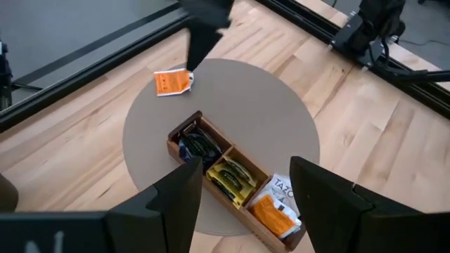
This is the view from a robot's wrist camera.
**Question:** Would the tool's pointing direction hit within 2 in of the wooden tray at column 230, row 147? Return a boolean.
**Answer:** False

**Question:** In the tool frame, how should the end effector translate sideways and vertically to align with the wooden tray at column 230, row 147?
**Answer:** 0.6 cm left, then 10.1 cm down.

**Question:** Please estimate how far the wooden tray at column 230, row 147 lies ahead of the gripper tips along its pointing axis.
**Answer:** 24.2 cm forward.

